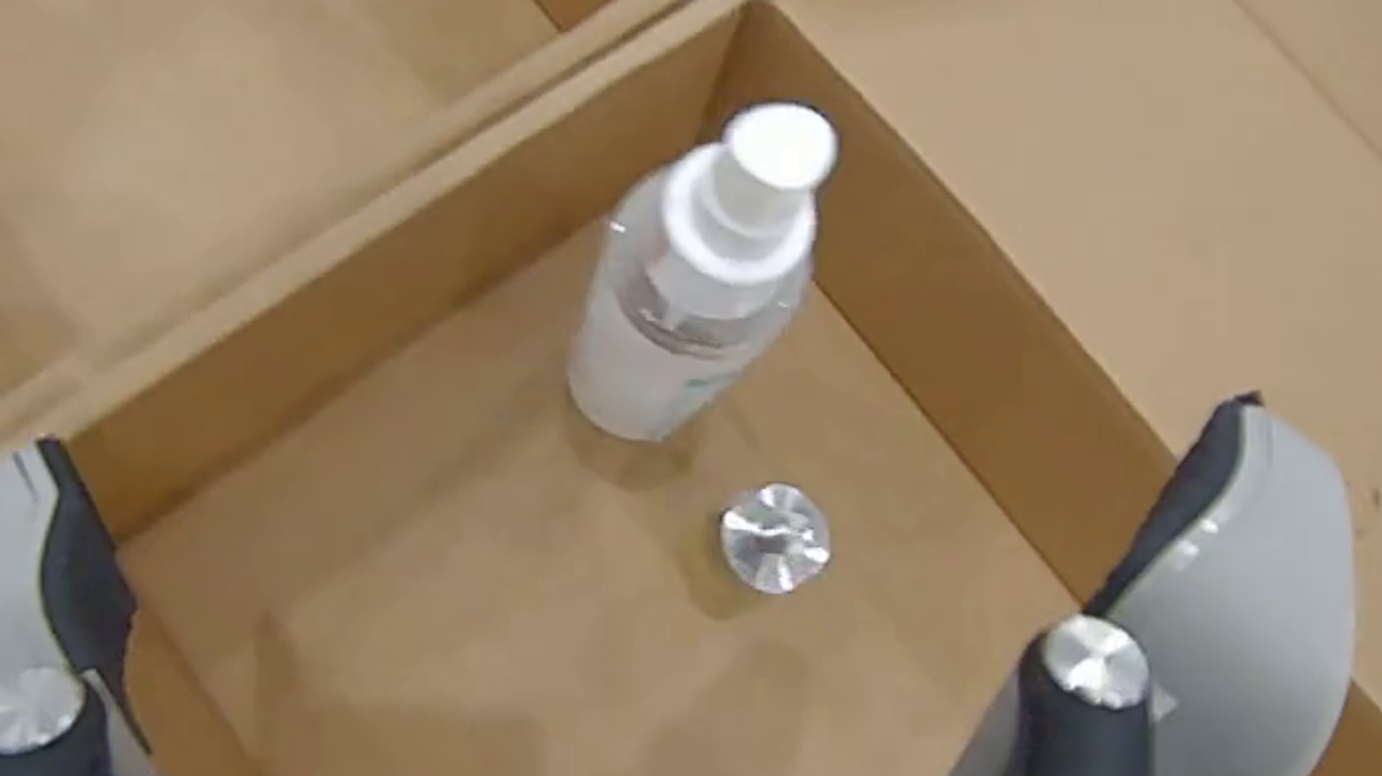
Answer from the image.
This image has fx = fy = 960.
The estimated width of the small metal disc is 3.0 cm.
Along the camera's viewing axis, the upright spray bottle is 16.8 cm out.
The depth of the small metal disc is 25.8 cm.
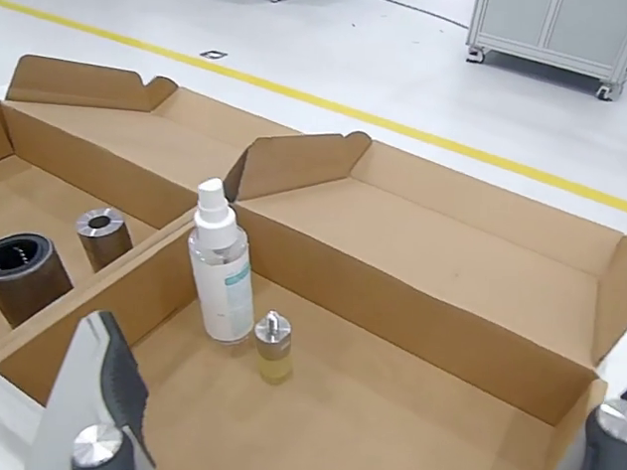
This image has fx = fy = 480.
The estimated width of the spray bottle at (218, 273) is 4.0 cm.
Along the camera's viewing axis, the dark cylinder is 31.9 cm out.
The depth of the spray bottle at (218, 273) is 33.6 cm.
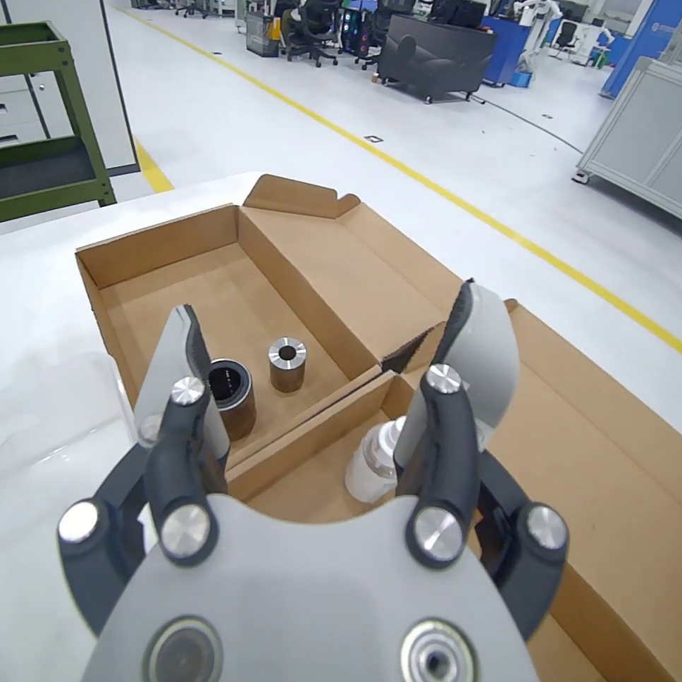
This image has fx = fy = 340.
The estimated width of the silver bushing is 3.5 cm.
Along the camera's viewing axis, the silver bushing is 33.7 cm out.
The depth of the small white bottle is 24.2 cm.
